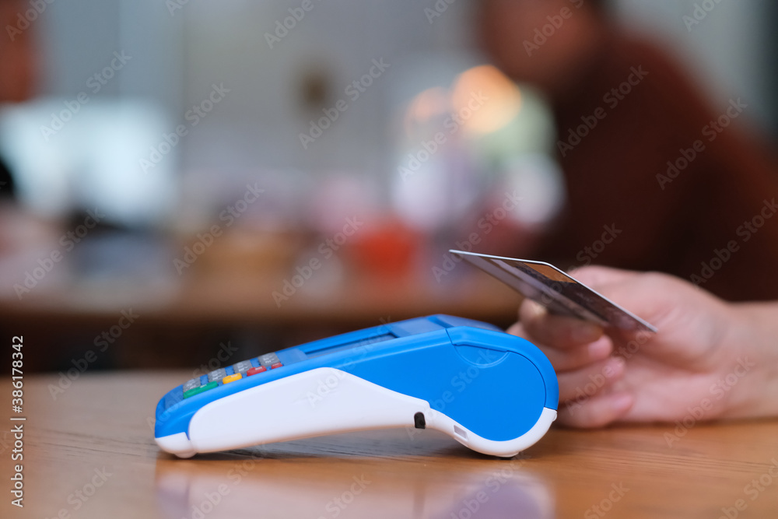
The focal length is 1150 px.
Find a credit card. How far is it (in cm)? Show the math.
Pixel: (556, 290)
Opposite edges: (450, 250), (656, 331)
Apparent size = sqrt((656 - 450)^2 + (331 - 250)^2) = 221 px
True size: about 8.8 cm
Distance from the camera = focal length * true size / apparent size = 1150 * 8.8 / 221 = 45.8 cm
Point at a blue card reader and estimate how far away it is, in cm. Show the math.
Pixel: (373, 390)
Opposite edges: (158, 408), (553, 374)
Apparent size = sqrt((553 - 158)^2 + (408 - 374)^2) = 396 px
True size: about 15.3 cm
Distance from the camera = focal length * true size / apparent size = 1150 * 15.3 / 396 = 44.4 cm
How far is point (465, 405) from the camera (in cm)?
44.4
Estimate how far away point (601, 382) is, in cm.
47.9
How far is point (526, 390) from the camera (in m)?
0.444
